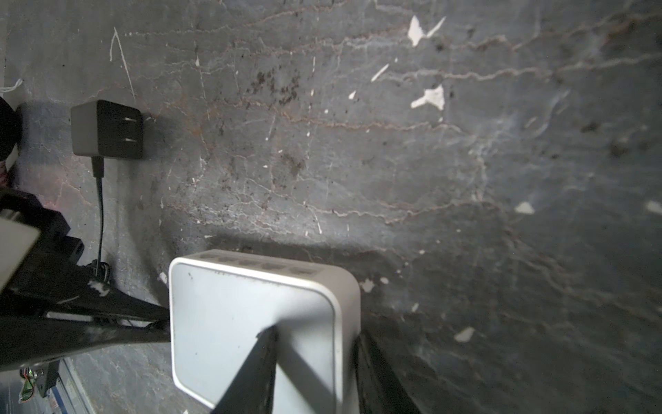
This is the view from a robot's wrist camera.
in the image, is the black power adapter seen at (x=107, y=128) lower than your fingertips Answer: No.
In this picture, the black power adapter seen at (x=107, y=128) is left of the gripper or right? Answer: Left.
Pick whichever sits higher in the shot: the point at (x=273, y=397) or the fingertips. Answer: The fingertips.
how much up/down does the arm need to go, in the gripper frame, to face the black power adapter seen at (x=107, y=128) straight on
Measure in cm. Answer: Up: 6.2 cm.
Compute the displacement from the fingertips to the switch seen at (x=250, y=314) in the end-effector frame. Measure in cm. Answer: Left: 2.8 cm; up: 0.5 cm; forward: 0.8 cm.
